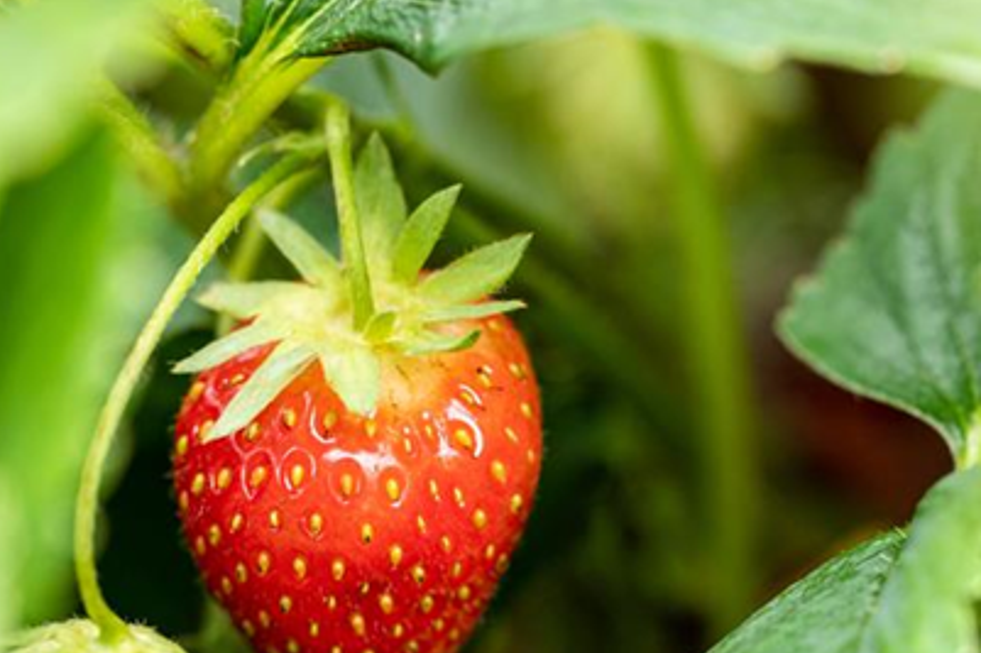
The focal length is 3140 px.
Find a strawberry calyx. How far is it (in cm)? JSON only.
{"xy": [333, 299], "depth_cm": 25.6}
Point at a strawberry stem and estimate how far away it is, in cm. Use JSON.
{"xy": [138, 372], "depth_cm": 24.1}
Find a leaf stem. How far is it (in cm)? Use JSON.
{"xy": [710, 350], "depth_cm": 35.1}
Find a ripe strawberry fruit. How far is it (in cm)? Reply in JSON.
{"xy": [363, 461], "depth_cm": 25.1}
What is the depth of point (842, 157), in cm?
46.6
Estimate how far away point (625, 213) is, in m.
0.431
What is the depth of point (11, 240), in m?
0.202
